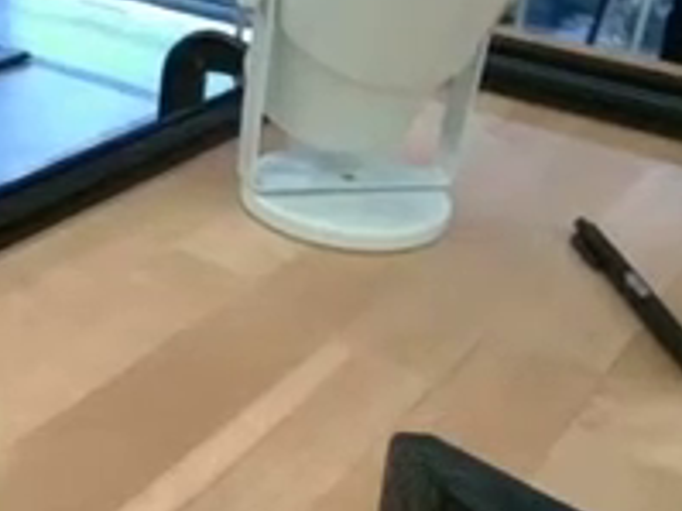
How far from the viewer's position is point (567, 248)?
1.909 feet

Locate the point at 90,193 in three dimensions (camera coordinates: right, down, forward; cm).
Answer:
(-12.5, -3.1, 54.5)

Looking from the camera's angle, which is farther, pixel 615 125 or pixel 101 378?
pixel 615 125

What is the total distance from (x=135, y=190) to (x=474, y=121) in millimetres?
257

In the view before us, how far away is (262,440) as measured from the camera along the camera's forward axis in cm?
39.0

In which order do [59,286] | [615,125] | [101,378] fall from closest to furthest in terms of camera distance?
[101,378], [59,286], [615,125]

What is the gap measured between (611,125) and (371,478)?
44.3 cm

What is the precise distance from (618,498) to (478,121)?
379 millimetres

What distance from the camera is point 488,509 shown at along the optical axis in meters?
0.090

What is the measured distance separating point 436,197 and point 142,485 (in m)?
0.270

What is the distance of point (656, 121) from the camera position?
0.767m

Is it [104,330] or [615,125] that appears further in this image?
[615,125]

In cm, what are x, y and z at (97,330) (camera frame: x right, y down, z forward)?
(-9.8, 3.0, 43.7)

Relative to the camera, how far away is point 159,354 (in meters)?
0.429

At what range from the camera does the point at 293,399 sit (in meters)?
0.416

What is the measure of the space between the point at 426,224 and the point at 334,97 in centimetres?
7.6

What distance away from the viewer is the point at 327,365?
44.4 cm

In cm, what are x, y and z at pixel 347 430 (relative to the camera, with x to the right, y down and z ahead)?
(0.1, 6.3, 40.7)

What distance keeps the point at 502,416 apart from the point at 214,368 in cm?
10.7

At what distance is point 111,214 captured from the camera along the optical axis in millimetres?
537

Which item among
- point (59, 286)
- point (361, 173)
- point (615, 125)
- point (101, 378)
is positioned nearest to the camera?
point (101, 378)

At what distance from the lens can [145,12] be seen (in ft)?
12.864
